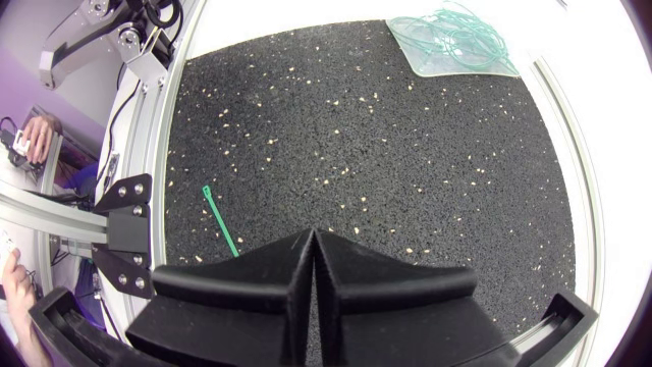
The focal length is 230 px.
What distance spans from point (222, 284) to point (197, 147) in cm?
28.2

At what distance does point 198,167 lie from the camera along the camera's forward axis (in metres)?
0.266

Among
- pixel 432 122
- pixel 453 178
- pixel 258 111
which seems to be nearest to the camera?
pixel 453 178

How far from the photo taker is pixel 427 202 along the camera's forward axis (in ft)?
0.738

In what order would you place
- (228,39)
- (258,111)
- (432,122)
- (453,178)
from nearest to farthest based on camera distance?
(453,178), (432,122), (258,111), (228,39)

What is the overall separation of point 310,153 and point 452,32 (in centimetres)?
31.1

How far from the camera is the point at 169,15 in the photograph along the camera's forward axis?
1.396ft

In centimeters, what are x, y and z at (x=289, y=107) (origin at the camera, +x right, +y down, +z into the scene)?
(-3.3, -7.9, 27.7)

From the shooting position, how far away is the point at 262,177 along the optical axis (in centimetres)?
25.2

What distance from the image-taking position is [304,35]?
319 millimetres

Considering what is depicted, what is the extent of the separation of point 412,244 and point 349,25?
32.8cm

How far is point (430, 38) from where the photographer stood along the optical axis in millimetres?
288

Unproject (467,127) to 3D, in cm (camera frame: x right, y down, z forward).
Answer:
(19.1, -5.6, 24.5)

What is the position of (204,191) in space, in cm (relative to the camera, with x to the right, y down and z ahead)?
(-13.3, 2.3, 25.2)

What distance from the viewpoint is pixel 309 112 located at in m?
0.272

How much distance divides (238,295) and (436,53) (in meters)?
0.366

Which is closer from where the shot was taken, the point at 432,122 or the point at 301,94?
the point at 432,122

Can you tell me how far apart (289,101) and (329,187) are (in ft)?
0.396

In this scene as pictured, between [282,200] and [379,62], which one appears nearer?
[282,200]

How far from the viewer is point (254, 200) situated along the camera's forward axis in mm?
246

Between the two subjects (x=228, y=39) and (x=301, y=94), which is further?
(x=228, y=39)

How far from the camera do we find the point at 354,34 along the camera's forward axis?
1.015 feet

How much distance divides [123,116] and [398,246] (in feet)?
1.722
